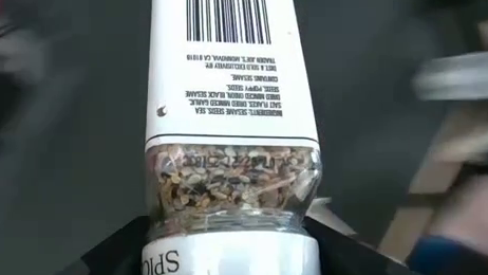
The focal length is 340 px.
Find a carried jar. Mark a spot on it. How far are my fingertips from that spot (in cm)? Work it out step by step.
Where the fingertips would meet: pixel (224, 236), depth ≈ 11.0 cm
Carried jar: pixel (229, 142), depth ≈ 8.1 cm
Forward = object depth - fingertip depth = 8.1 - 11.0 = -2.9 cm
Right of the fingertips ≈ -0.1 cm
Down from the fingertips ≈ -2.7 cm
Total distance = √(forward² + right² + down²) = √((-2.9)² + (-0.1)² + (-2.7)²) = 4.0 cm
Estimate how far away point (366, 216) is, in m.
0.498
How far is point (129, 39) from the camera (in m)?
0.276
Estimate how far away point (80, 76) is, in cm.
26.3
